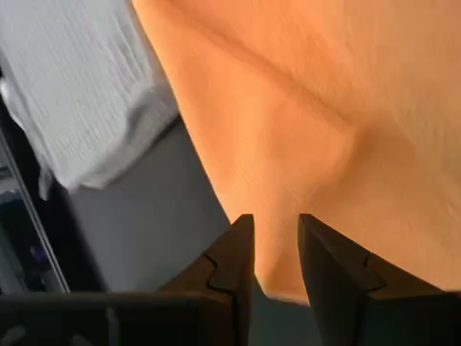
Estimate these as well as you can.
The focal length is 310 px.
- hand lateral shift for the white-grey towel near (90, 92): Left 0.108 m
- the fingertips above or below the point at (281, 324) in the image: Above
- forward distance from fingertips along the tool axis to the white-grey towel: 0.101 m
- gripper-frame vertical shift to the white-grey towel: Up 0.038 m
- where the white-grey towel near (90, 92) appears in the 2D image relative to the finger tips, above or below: Above
